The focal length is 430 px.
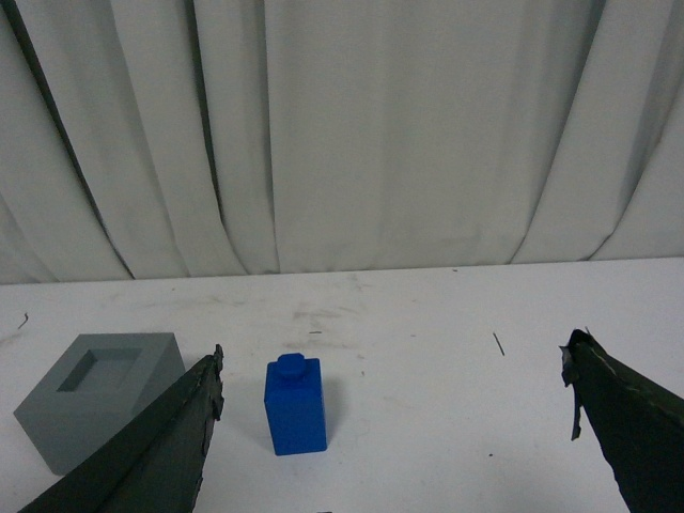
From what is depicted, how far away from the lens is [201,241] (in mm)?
564

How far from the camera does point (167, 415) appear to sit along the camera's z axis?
0.077 meters

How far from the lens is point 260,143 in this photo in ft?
1.590

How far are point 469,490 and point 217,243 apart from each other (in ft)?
1.343

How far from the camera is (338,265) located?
2.004 ft

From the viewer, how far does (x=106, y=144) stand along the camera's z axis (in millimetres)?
483

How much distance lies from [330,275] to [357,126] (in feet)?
0.728

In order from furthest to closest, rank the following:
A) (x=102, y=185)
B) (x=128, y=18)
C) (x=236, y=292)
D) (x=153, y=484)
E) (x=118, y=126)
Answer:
1. (x=236, y=292)
2. (x=102, y=185)
3. (x=118, y=126)
4. (x=128, y=18)
5. (x=153, y=484)

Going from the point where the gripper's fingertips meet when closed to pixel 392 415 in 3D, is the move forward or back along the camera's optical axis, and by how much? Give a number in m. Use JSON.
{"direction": "forward", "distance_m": 0.302}

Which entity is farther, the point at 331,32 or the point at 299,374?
the point at 331,32

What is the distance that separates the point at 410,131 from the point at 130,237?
0.386 meters

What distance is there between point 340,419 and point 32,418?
248mm

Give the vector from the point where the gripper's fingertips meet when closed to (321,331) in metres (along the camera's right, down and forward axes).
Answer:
(-0.033, 0.062, 0.410)

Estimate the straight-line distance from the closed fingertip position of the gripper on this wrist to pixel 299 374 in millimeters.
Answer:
247

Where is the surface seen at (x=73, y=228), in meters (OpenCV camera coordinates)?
(-0.348, -0.043, 0.546)

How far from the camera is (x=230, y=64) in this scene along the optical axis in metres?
0.428

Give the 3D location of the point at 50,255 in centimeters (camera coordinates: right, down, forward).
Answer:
(-39.9, -0.8, 57.6)

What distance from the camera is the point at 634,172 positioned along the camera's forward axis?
53.3 cm

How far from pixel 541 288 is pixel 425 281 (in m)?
0.154

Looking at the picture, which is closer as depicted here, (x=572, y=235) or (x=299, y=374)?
(x=299, y=374)

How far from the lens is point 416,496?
13.13 inches

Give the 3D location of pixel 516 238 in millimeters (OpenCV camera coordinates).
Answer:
(242, -32, 590)

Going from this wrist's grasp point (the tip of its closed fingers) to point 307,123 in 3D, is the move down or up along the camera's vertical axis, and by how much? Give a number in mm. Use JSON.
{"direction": "up", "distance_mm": 175}

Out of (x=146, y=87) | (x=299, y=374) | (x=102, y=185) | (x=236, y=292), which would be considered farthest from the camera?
(x=236, y=292)

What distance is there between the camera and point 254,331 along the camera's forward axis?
0.514 metres

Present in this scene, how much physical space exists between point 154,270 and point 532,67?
1.782 feet

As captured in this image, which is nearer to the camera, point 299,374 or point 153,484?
point 153,484
